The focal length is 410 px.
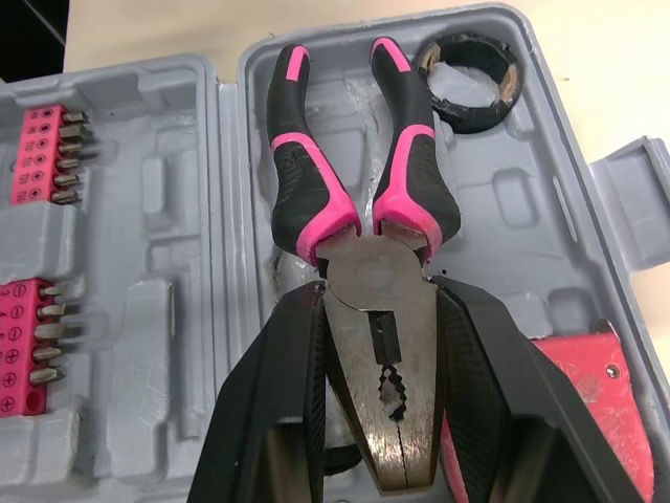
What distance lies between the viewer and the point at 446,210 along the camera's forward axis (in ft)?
0.339

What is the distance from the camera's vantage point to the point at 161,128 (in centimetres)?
17.8

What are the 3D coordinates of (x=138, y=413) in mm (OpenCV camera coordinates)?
(-63, 51, 131)

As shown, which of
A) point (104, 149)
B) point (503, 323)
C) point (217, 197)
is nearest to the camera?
point (503, 323)

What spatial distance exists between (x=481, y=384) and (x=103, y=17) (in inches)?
9.96

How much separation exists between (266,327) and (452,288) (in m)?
0.039

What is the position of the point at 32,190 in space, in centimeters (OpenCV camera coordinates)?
(-11.8, -2.4, 15.9)

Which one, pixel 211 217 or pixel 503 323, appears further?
pixel 211 217

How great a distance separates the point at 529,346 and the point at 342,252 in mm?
44

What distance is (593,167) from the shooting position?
14.5cm

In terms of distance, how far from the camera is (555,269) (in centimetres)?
14.3

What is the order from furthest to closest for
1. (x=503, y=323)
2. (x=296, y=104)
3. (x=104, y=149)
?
(x=104, y=149) → (x=296, y=104) → (x=503, y=323)

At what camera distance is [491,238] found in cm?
14.9

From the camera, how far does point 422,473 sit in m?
0.071

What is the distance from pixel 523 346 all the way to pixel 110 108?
191 mm

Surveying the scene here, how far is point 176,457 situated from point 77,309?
0.067 metres

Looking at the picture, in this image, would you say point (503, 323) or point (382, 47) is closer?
point (503, 323)

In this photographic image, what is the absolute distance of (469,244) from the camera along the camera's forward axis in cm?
14.9

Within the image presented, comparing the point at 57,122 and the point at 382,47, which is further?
the point at 57,122

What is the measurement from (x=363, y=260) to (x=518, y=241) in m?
0.081

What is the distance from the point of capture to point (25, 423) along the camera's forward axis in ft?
0.433

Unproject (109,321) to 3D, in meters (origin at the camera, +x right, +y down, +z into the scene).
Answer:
(-0.083, 0.025, 0.150)

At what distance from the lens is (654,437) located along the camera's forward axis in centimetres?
12.1
